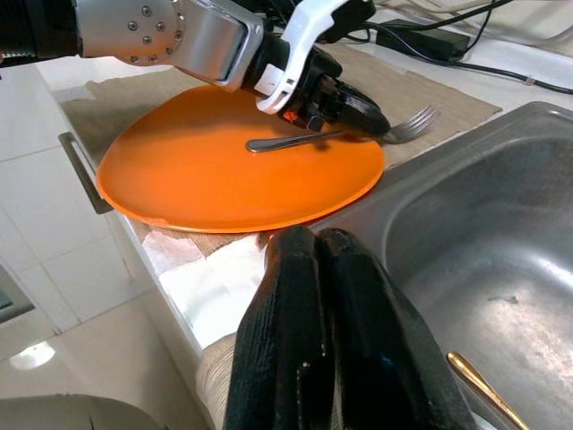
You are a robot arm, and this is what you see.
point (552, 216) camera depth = 0.436 m.
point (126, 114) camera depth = 0.400 m.
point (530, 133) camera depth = 0.397 m.
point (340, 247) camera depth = 0.080 m.
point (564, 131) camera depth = 0.400 m.
